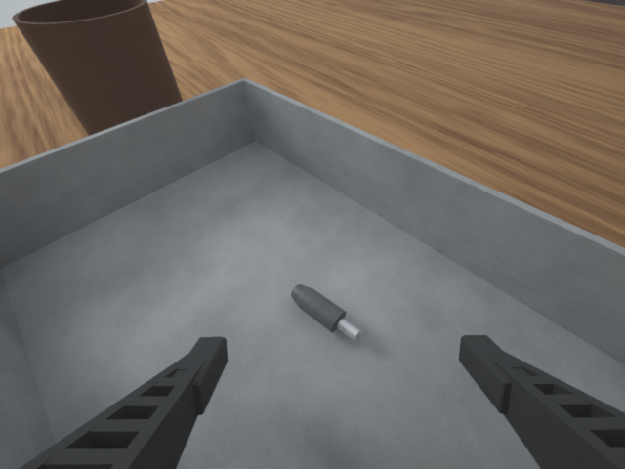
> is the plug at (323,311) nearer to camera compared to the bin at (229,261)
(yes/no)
Yes
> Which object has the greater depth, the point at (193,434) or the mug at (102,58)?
mug at (102,58)
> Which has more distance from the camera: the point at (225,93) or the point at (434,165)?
point at (225,93)
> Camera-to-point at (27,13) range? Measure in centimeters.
20.1
